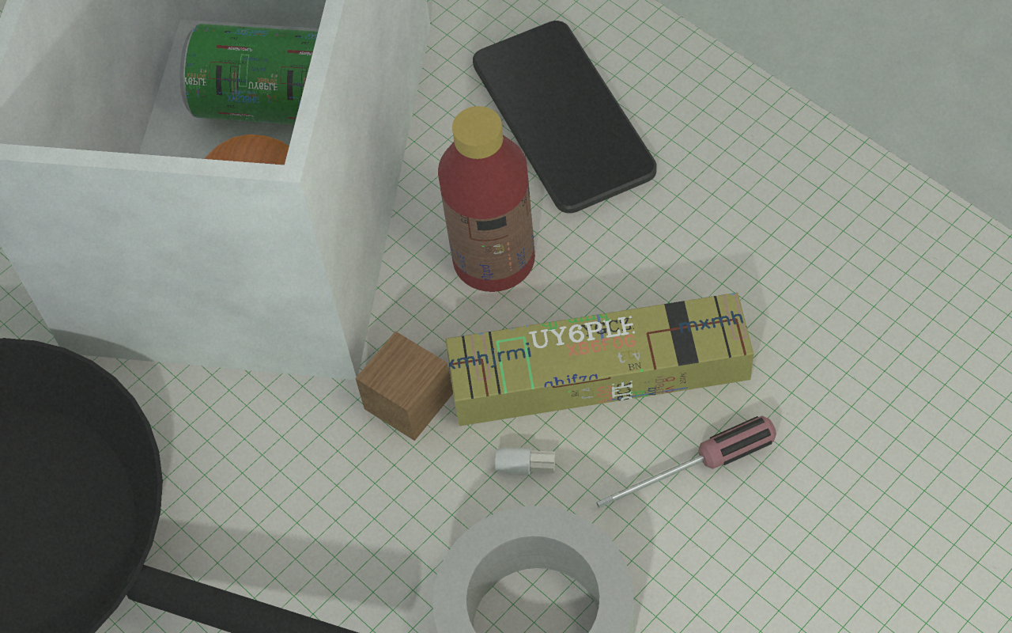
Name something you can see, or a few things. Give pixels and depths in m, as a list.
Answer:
- can (245, 72): 1.144 m
- phone (564, 116): 1.176 m

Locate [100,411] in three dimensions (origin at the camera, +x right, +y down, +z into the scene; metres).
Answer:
(-0.259, 0.061, 1.063)

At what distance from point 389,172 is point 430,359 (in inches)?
6.15

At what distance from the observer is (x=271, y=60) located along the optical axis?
1.14m

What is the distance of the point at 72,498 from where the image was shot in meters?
1.05

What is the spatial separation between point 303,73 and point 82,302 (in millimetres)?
222

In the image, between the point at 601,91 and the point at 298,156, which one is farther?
the point at 601,91

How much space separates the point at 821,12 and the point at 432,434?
4.461 ft

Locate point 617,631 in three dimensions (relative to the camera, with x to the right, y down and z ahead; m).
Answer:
(0.062, 0.176, 0.936)

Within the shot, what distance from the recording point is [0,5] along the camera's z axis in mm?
1276

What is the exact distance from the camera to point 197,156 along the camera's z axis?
1.19 metres

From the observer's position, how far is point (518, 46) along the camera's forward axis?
1211 mm

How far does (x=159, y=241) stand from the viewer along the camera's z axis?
97.0cm

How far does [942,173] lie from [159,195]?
1.39 m

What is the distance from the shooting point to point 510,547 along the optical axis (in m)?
0.98

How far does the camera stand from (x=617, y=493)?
1020 millimetres

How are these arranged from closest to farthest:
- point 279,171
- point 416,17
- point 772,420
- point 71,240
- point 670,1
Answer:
point 279,171 → point 71,240 → point 772,420 → point 416,17 → point 670,1
